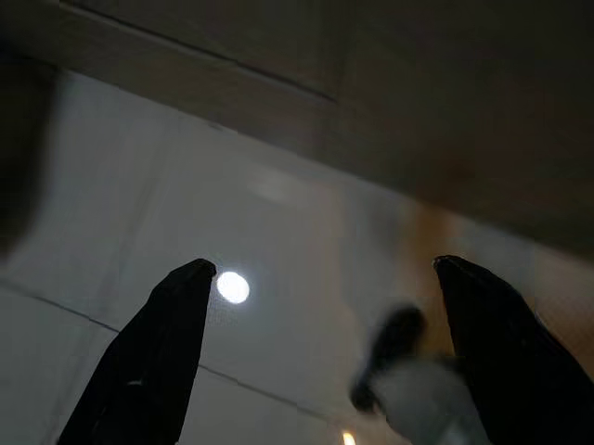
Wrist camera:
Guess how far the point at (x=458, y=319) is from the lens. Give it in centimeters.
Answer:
About 10.2 centimeters.
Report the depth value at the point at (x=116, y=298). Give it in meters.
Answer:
About 0.656 meters.
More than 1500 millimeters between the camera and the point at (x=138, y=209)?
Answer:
No.
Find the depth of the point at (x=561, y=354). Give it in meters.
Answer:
About 0.070 meters.
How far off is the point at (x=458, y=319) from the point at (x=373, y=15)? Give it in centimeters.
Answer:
About 18.8 centimeters.
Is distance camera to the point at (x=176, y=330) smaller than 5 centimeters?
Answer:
No.
